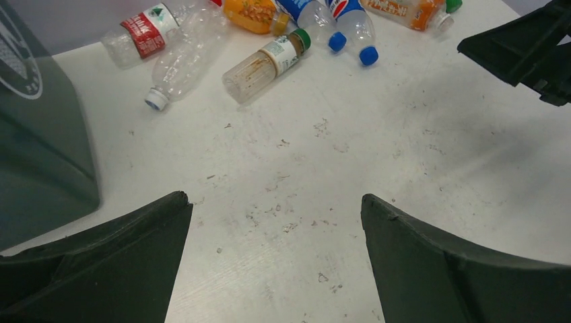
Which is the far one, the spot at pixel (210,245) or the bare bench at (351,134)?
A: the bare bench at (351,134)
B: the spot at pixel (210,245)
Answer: A
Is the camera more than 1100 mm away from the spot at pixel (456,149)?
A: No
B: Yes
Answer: A
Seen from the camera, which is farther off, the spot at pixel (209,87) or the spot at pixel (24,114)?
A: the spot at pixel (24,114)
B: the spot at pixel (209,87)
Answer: B
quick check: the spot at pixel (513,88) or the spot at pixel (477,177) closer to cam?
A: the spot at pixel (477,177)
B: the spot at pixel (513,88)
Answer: A
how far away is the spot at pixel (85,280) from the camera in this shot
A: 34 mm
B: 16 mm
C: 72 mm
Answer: C
